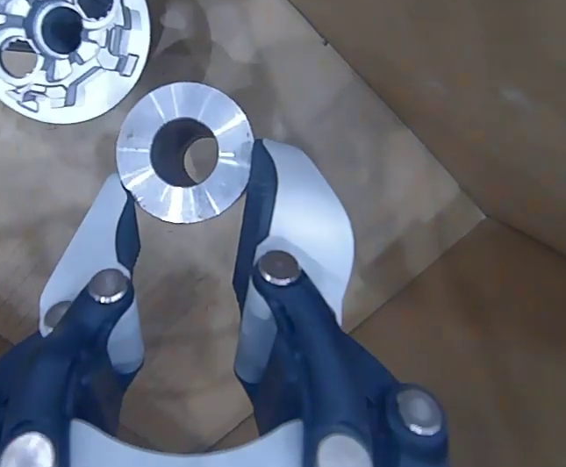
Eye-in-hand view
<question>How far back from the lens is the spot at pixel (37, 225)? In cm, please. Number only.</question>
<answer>19.4</answer>
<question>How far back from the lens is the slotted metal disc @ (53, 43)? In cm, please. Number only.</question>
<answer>11.3</answer>
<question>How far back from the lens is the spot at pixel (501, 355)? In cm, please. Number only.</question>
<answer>18.0</answer>
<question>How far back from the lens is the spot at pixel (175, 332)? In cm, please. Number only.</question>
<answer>22.9</answer>
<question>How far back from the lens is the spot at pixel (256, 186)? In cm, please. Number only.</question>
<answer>11.0</answer>
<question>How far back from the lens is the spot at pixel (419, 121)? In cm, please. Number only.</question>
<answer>17.6</answer>
